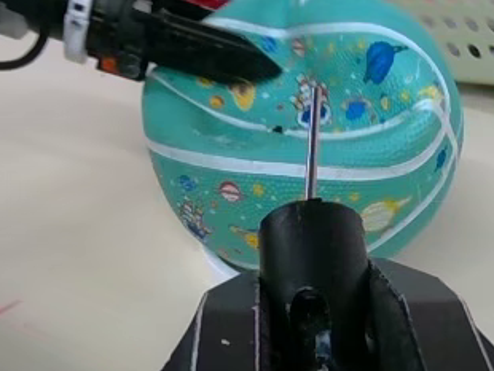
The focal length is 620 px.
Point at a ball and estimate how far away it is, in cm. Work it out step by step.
Location: (227, 144)
Edge pixels: (146, 133), (459, 104)
Size in pixels = √((459 − 146)² + (133 − 104)²) = 314 px
Physical size ≈ 15.5 cm
Distance = focal length × physical size / size in pixels = 620 × 15.5 / 314 = 30.6 cm
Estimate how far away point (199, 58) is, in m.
0.327
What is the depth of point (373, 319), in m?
0.088
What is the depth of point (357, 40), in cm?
29.3
